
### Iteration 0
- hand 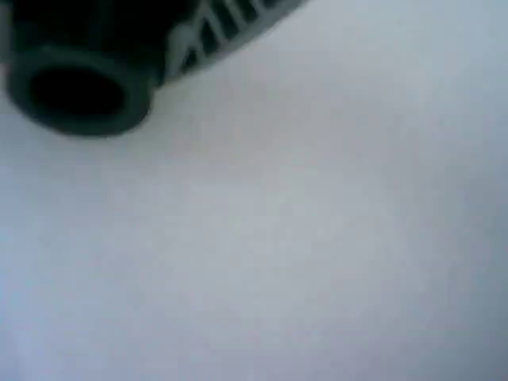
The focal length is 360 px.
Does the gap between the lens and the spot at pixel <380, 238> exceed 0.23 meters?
no

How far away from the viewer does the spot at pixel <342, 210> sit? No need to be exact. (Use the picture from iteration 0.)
0.15 meters


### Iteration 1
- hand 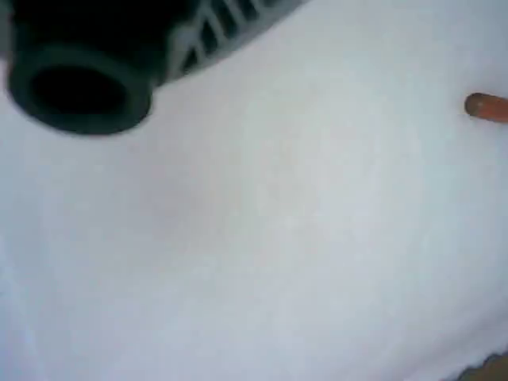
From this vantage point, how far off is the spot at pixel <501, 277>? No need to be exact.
0.18 meters

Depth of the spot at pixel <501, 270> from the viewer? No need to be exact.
0.18 meters

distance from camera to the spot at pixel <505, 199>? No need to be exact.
0.19 meters

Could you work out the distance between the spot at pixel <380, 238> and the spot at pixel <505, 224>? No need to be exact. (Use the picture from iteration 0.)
0.05 meters

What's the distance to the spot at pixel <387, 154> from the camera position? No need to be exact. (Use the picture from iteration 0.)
0.14 meters

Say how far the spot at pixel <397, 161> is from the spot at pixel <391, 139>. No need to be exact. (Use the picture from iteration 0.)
0.01 meters

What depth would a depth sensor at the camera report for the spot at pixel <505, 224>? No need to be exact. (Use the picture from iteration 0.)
0.14 meters

